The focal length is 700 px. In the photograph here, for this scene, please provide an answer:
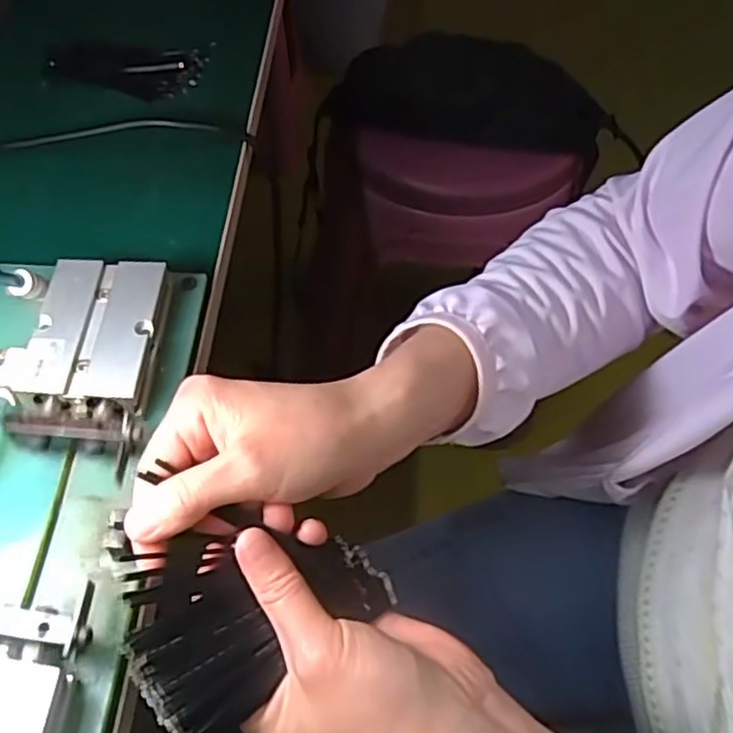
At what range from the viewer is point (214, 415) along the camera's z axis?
271 millimetres

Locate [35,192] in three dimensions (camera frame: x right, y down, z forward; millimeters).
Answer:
(-197, -103, 377)

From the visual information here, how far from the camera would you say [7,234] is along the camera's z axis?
364 millimetres

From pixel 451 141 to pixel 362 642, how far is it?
0.613m

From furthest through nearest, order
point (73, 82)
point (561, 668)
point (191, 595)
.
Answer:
point (561, 668) > point (73, 82) > point (191, 595)

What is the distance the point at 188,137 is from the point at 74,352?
0.167 meters

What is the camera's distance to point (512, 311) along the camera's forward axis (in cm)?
33.4

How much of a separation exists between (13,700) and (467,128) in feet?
2.237

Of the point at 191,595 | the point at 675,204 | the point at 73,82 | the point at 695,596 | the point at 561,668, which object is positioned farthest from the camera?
the point at 561,668

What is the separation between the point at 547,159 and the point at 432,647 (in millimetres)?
612

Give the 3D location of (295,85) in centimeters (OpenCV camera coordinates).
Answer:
(-16.0, -57.4, 140.1)

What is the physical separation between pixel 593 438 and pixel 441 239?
39.0 cm

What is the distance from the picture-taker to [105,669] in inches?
9.44

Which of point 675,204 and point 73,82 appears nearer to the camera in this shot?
point 675,204

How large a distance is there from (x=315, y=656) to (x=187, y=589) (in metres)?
0.052

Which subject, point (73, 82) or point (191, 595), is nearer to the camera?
point (191, 595)

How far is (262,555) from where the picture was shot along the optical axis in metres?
0.261

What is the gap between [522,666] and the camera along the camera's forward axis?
1.722 ft

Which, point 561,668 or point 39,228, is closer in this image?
point 39,228

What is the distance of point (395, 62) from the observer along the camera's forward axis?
780 mm

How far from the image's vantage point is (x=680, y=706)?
37.3 cm

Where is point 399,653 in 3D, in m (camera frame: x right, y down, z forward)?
(0.008, 0.101, 0.256)

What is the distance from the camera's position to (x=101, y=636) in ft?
0.811
